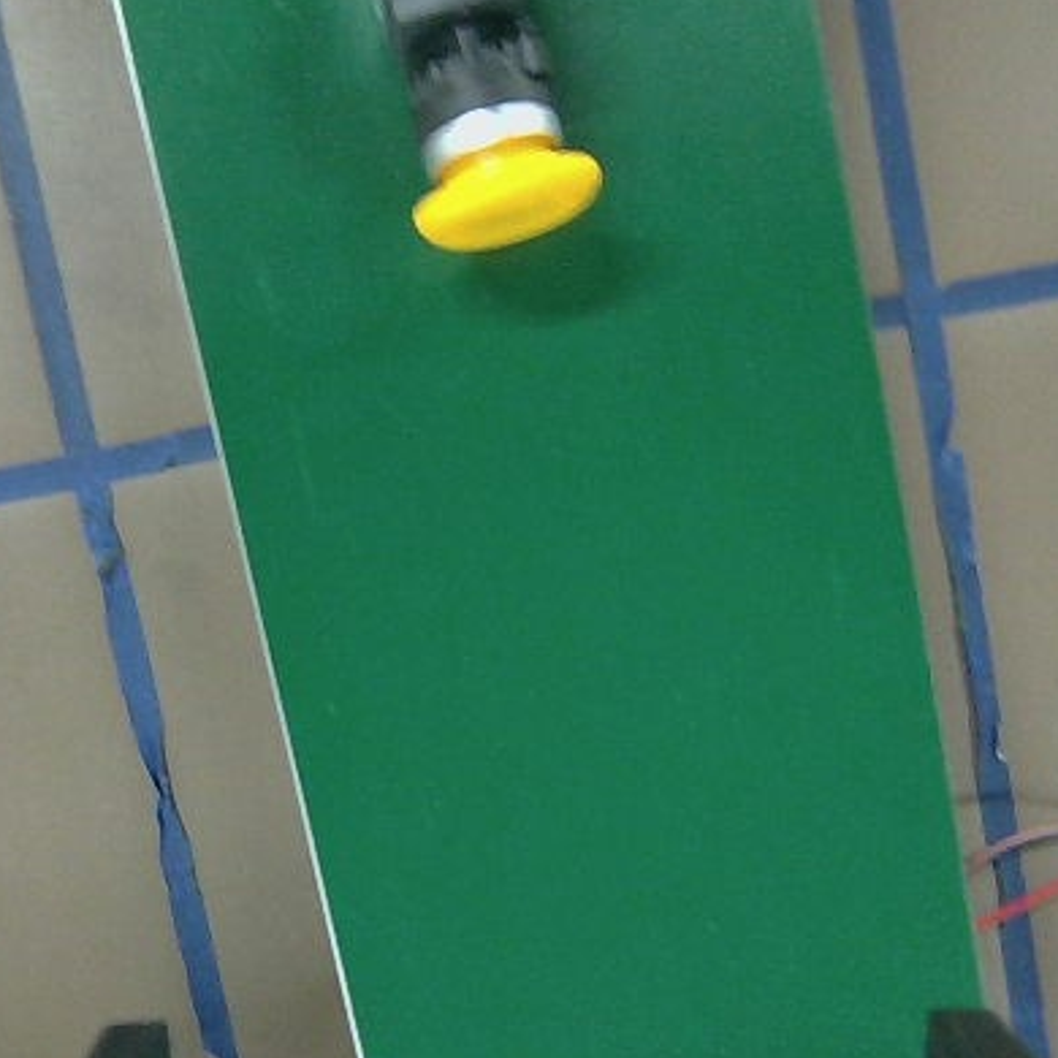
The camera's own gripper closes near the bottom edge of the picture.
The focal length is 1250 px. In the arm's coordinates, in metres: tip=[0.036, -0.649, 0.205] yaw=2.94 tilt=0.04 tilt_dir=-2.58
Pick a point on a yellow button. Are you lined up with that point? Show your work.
Yellow button: pixel (505, 196)
Going straight down, the gripper lands at: (487, 804)
Offset right in the image ≈ 0.003 m
Offset up in the image ≈ 0.129 m
Image right, in the arm's axes = (cos(yaw), sin(yaw)) = (cos(2.94), sin(2.94)) = (-0.980, 0.200)
Image up, in the arm's axes = (-sin(yaw), cos(yaw)) = (-0.200, -0.980)
Move = offset right * image right + offset up * image up = 0.003 * (-0.980, 0.200) + 0.129 * (-0.200, -0.980) = (-0.029, -0.126) m
Target = tip + move = (0.036, -0.649) + (-0.029, -0.126) = (0.007, -0.775) m
Length of the move = sqrt((-0.029)^2 + (-0.126)^2) = 0.129 m
Lined up (within 0.02 m)? 0.129 >= 0.02, so no
